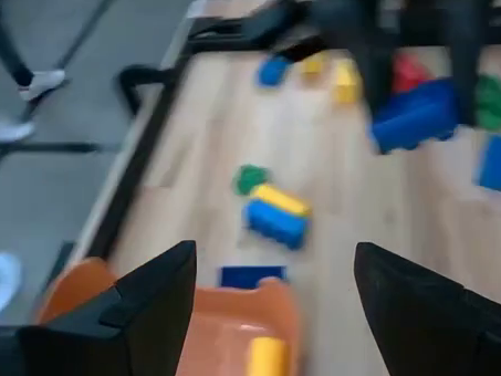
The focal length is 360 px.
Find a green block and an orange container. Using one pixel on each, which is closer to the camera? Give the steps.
Green block: at (252, 175), depth ≈ 41.8 cm
Orange container: at (237, 315), depth ≈ 33.1 cm
Comparison: 33.1 < 41.8
Closer to the camera: orange container
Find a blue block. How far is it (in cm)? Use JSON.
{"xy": [500, 167], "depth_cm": 38.2}
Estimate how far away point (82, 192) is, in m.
1.619
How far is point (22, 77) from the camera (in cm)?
204.8
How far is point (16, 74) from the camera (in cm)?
201.4
